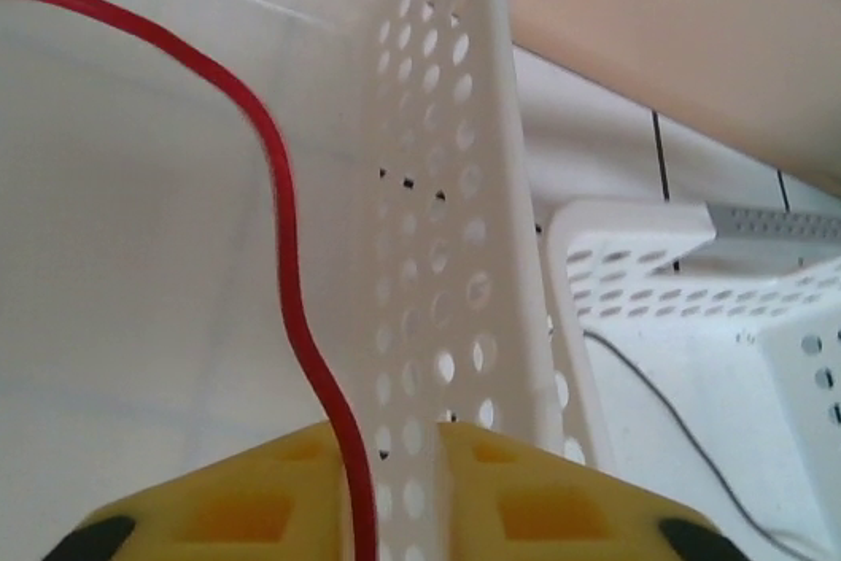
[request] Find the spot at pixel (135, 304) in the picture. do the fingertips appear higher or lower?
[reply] Lower.
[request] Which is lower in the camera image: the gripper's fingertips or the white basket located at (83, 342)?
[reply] The gripper's fingertips.
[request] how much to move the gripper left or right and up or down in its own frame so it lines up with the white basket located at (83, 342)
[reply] 81 mm left, 29 mm down.
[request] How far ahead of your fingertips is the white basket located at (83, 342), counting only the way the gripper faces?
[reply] 64 mm.
